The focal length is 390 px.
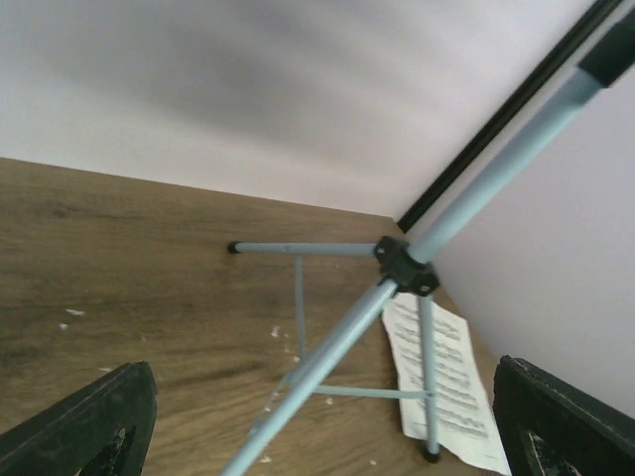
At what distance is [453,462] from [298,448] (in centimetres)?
24.7

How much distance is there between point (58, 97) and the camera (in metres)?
0.460

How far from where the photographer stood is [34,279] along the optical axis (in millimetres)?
395

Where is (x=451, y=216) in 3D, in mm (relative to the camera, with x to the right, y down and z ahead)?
(100, -19, 299)

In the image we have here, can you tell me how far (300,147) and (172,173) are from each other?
219 mm

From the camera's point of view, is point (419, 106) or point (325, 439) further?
point (419, 106)

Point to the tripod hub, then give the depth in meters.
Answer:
(403, 266), 0.305 meters

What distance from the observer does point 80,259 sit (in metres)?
0.439

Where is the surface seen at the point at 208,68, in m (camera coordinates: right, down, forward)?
(-0.150, -0.229, 0.513)

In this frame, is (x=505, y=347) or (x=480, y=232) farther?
(x=480, y=232)

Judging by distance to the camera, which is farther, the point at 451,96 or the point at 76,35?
the point at 451,96

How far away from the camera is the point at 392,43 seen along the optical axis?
605 millimetres

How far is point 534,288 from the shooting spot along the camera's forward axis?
2.617 ft

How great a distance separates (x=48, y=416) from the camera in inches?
2.56

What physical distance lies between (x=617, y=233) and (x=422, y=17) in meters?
0.518

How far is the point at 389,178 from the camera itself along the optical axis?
0.871m

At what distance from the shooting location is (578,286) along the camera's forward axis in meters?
0.738

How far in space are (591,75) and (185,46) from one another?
1.441ft
